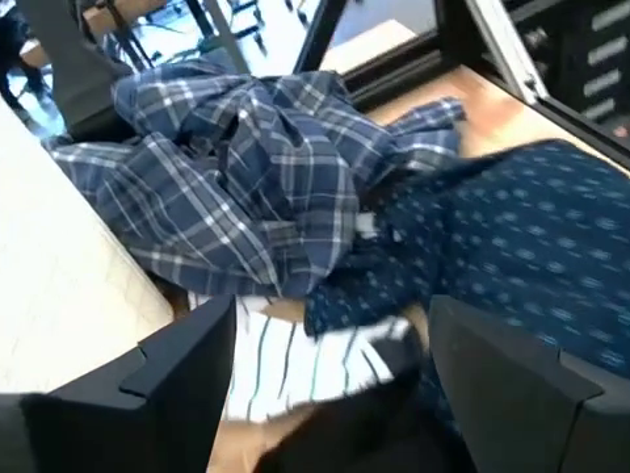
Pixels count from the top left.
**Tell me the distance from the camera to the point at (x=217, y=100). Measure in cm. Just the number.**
35

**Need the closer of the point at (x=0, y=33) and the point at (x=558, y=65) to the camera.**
point at (x=558, y=65)

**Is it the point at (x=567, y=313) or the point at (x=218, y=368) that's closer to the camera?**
point at (x=218, y=368)

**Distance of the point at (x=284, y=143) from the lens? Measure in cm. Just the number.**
32

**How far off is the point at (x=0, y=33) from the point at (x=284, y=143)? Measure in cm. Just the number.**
424

